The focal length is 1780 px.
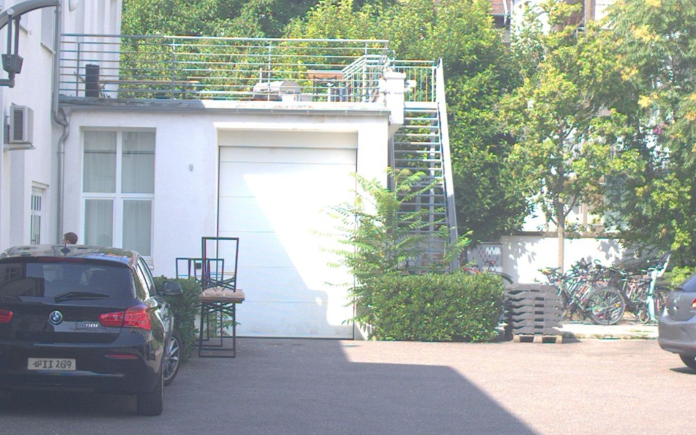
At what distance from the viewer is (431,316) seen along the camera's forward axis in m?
28.7

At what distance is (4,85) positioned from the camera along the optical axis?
24.0 metres

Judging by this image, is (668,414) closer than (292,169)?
Yes

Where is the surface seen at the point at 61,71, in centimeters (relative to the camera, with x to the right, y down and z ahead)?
(-474, -240, 2947)

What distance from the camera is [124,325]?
48.5 ft

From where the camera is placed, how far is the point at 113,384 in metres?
14.6

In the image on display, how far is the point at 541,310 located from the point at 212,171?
243 inches

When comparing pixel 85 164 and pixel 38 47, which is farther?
pixel 85 164

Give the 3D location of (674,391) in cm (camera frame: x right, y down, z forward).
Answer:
(350, 185, 1912)

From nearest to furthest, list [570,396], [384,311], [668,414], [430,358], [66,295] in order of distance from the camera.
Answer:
[66,295] → [668,414] → [570,396] → [430,358] → [384,311]

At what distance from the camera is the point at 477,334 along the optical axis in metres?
29.0

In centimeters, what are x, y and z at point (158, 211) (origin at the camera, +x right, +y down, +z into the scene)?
(-335, -11, 3144)

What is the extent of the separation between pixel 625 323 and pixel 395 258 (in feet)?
16.2

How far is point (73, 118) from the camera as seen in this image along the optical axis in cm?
3067

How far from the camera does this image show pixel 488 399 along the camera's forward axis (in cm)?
1750

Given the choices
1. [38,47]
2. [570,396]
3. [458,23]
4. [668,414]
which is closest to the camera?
[668,414]

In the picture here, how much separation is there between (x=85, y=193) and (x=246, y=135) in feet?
9.86

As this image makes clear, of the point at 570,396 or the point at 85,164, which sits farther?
the point at 85,164

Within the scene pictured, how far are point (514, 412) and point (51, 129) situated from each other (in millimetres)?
14209

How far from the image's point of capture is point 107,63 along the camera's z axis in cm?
3643

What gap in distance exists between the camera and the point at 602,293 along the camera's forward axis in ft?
109

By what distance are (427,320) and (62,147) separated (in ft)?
22.1

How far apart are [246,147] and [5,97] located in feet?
24.3
